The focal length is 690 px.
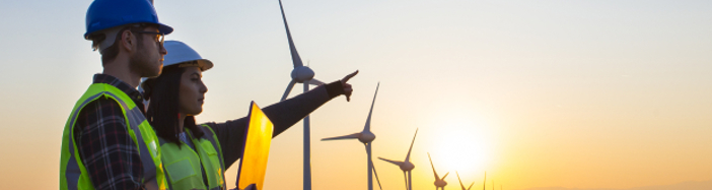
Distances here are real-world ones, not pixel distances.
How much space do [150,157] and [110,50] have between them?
887mm

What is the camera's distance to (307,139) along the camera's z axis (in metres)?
32.2

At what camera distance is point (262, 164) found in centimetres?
451

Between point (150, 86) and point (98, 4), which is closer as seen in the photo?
point (98, 4)

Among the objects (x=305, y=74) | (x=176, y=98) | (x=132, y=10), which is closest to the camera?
(x=132, y=10)

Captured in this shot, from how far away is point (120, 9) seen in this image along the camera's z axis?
185 inches

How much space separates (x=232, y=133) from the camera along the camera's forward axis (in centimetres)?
695

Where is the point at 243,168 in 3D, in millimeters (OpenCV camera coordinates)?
(-620, 404, 3872)

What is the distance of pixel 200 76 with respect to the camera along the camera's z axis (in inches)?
248

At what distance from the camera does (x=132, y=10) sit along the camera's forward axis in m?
4.70

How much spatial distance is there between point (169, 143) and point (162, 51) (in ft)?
3.23

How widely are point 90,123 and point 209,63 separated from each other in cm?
286

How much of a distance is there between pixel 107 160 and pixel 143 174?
26cm

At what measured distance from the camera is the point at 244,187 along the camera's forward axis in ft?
12.8

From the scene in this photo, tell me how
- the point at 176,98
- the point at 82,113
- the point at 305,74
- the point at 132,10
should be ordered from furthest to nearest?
the point at 305,74
the point at 176,98
the point at 132,10
the point at 82,113

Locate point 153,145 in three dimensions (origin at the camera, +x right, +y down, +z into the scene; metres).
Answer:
(-1.24, 0.31, 4.32)

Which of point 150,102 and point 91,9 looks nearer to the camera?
point 91,9

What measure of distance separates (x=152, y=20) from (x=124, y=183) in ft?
4.62

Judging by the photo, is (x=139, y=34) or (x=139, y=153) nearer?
(x=139, y=153)

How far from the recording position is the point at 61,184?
156 inches

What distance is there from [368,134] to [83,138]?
5267cm

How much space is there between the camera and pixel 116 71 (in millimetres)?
4586

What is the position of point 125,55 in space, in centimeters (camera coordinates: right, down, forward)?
(-152, -26, 463)
